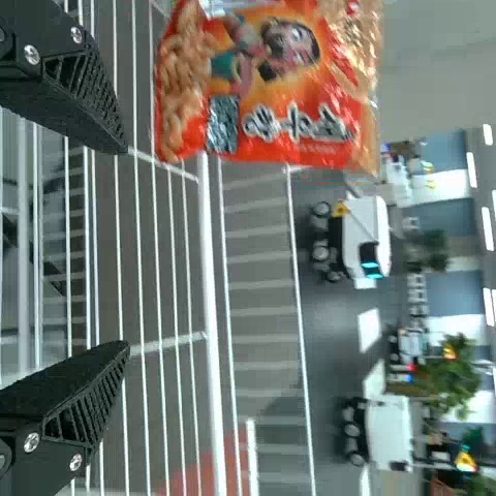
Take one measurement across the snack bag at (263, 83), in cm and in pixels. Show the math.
Actual span ≈ 20.3 cm
Edge pixels: (155, 82), (375, 86)
Apparent span = sqrt((375 - 155)^2 + (86 - 82)^2) = 220 px
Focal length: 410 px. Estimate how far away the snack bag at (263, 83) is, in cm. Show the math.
Depth = focal length * actual span / apparent span = 410 * 20.3 / 220 = 37.8 cm
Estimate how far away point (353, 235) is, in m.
3.749
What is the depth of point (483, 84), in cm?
158.7
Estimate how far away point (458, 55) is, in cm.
138.5
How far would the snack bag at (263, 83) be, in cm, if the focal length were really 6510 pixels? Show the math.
Depth = focal length * actual span / apparent span = 6510 * 20.3 / 220 = 600.7 cm
